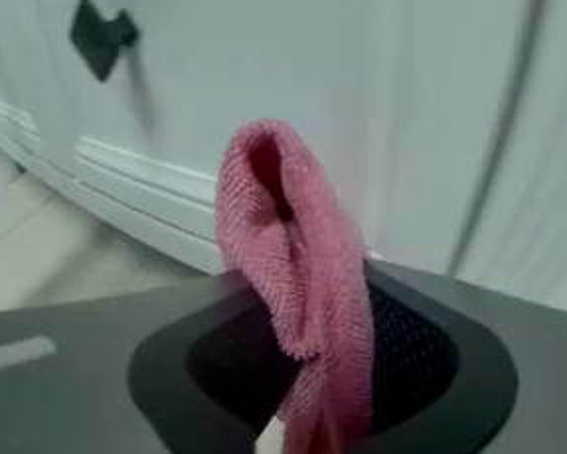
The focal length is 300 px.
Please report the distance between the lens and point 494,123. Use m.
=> Its depth is about 0.069m.
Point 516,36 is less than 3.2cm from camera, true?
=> no
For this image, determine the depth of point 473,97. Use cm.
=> 6.6cm, roughly.
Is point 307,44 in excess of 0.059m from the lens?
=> yes
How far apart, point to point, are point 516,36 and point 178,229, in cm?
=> It's about 19.5cm.
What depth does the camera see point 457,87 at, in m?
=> I'd say 0.065m.
